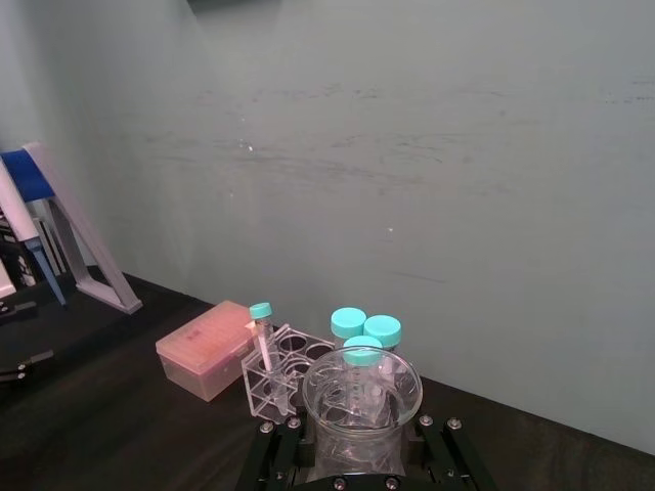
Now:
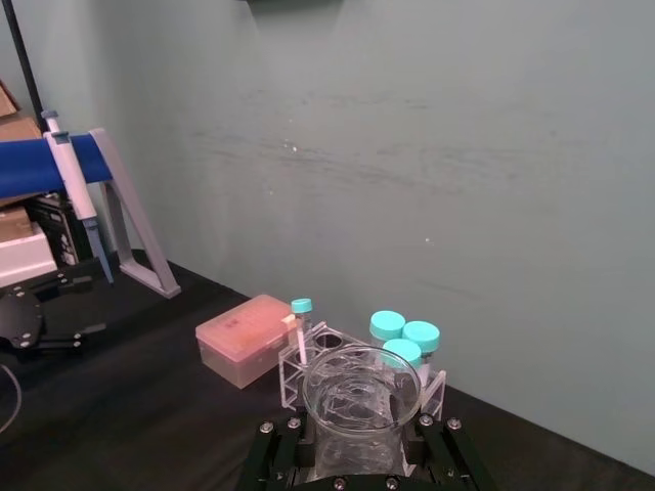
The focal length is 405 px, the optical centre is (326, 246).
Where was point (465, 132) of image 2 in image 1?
[417, 119]
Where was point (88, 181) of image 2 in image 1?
[26, 200]
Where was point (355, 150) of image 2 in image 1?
[311, 146]
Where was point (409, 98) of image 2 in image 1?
[359, 89]
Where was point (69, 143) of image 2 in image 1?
[0, 161]
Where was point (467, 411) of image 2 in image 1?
[438, 400]
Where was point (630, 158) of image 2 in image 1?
[576, 133]
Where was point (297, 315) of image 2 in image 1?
[256, 321]
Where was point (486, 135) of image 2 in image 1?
[438, 121]
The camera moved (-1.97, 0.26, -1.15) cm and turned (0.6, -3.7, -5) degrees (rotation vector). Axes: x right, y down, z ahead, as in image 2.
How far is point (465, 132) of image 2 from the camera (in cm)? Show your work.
In image 1: (417, 119)
Lens distortion: small
Without the rotation = (417, 119) rotated by (-0.6, 3.7, 5) degrees = (455, 131)
Disparity in x = 455 - 465 = -10 px
Pixels from centre = 455 - 326 = 129 px
Depth = (focal length × move right - pixels from centre × move ahead) / disparity = (405 × (-1.97) - 129 × (-1.15)) / (-10) = (-797.85 - (-148.35)) / (-10) = -649.5 / (-10) = 65.0 cm
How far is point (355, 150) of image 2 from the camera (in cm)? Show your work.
In image 1: (311, 146)
Lens distortion: small
Without the rotation = (311, 146) rotated by (-0.6, 3.7, 5) degrees = (346, 151)
Disparity in x = 346 - 355 = -9 px, too small to triangulate
Depth by eye ≈ 79.0 cm
